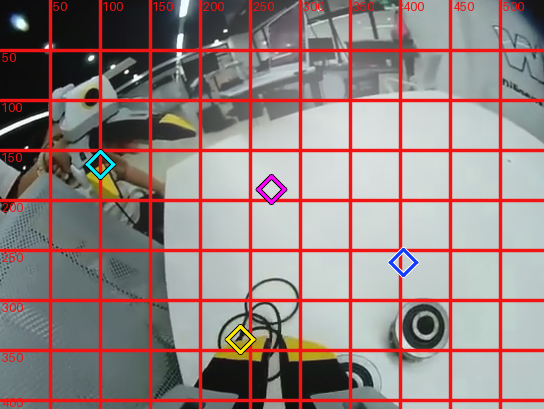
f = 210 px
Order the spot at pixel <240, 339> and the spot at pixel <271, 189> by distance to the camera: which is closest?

The spot at pixel <240, 339>

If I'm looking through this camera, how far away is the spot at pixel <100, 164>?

0.155 metres

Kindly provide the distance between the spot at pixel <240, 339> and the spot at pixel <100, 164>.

0.201 metres

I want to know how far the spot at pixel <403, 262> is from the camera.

0.151 metres

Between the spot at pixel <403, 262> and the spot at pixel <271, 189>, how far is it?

0.182 metres

